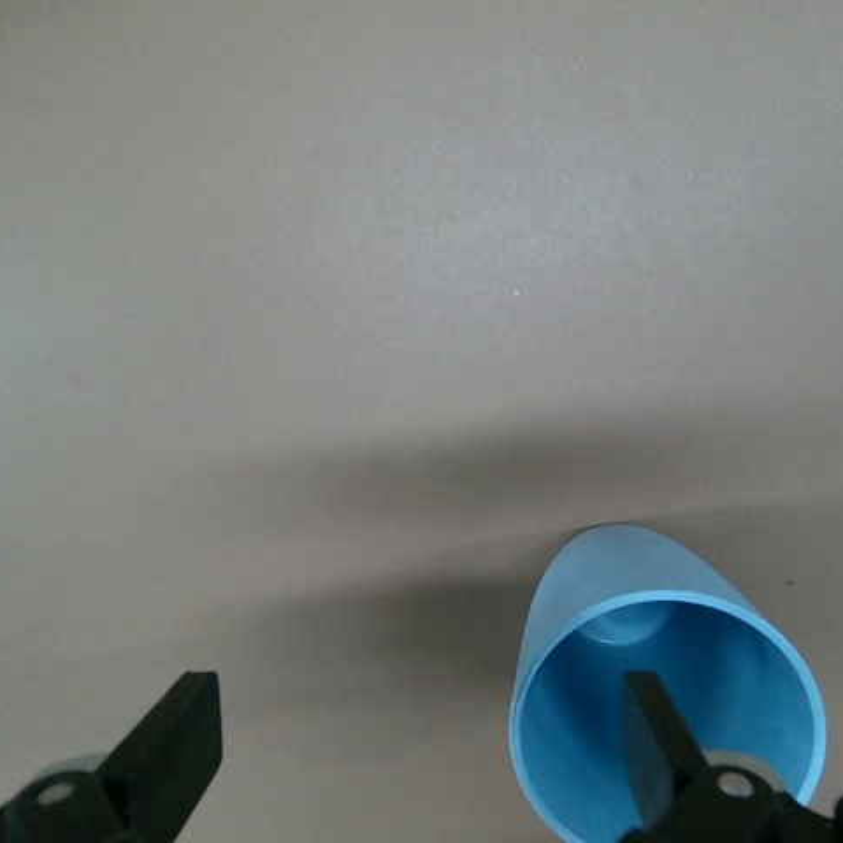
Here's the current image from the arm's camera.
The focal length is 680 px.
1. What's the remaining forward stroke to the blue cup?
0.016 m more.
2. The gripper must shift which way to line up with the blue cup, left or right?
That's right.
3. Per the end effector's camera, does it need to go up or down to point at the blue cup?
Direction: up.
